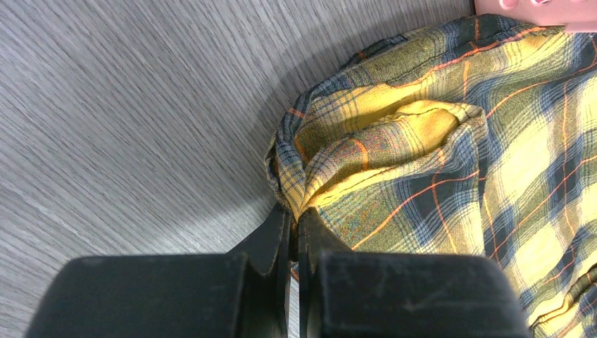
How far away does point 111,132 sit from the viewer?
11.7cm

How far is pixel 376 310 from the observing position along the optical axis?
0.031m

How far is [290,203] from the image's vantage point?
0.132m

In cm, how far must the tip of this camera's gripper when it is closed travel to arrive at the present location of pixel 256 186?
2.1

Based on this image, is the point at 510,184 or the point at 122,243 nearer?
the point at 122,243

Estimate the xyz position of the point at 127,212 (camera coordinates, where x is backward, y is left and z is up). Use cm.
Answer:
(-12.8, 7.3, -1.7)

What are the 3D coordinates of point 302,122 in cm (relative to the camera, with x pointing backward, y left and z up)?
(-14.0, -0.2, 2.2)

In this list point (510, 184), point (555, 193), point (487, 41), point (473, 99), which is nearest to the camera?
point (487, 41)

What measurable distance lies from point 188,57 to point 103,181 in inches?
2.35

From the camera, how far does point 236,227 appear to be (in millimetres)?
153

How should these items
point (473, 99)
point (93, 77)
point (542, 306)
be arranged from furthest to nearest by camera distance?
1. point (542, 306)
2. point (473, 99)
3. point (93, 77)

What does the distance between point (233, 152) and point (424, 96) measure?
0.103 meters

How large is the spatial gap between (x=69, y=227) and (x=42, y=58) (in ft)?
0.209

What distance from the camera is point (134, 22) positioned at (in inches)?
4.28

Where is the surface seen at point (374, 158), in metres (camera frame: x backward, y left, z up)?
(-0.153, -0.038, 0.006)

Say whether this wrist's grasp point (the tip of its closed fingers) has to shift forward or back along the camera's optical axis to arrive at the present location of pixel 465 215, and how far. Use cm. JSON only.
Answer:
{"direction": "forward", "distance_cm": 6.3}

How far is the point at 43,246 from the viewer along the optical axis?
118mm

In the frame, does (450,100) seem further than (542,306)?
No

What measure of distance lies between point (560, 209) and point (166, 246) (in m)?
0.365

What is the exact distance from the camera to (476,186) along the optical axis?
209mm

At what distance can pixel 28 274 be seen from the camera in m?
0.119

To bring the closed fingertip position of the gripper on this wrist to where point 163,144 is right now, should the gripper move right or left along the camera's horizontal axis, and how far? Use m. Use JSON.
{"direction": "left", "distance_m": 0.054}

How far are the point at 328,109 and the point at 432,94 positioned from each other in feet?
0.204

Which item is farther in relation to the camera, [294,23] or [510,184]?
[510,184]

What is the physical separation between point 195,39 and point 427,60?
0.110 meters

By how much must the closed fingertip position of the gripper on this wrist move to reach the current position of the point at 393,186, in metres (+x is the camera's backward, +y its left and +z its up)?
(-0.026, -0.057, 0.009)

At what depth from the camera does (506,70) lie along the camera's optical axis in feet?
0.564
